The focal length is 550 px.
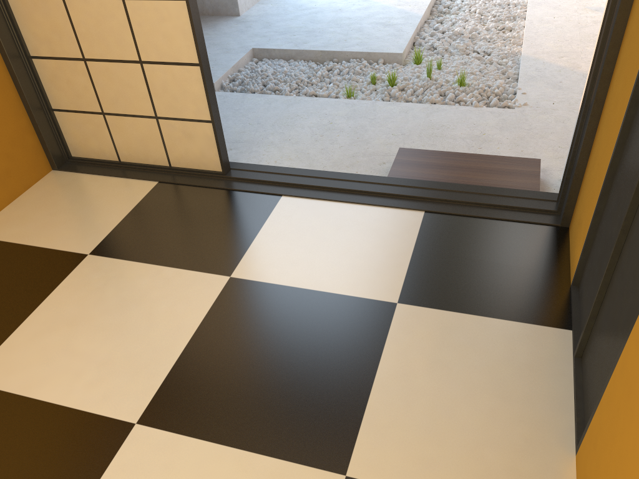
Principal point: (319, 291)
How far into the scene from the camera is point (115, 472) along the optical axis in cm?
156

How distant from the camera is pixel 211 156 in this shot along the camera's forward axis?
268 cm

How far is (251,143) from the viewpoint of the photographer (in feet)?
10.7

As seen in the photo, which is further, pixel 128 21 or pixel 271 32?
pixel 271 32

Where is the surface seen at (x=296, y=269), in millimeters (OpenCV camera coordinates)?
(-89, -86, 2164)

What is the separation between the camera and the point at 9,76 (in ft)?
8.47

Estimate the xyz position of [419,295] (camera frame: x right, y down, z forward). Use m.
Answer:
(0.36, 0.01, 2.01)

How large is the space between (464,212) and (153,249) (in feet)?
4.37

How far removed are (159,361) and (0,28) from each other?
177 centimetres

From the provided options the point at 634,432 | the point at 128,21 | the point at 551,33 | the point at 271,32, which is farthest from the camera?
the point at 271,32

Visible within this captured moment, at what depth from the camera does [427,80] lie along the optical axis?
375 centimetres

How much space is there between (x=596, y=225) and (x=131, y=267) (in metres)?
1.73

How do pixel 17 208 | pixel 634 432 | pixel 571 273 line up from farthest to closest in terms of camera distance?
pixel 17 208, pixel 571 273, pixel 634 432

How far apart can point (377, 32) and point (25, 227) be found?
315 centimetres

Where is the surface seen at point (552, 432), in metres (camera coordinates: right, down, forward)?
(0.66, 0.40, 1.55)

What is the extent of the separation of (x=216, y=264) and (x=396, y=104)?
1927 millimetres

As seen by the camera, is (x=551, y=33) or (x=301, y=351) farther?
(x=551, y=33)

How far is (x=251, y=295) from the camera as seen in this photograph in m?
2.07

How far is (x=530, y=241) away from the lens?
7.19 ft

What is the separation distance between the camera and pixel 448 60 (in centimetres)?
409

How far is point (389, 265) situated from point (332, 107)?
5.89 ft

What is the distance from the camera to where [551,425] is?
157 centimetres

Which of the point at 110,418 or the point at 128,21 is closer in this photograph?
the point at 110,418
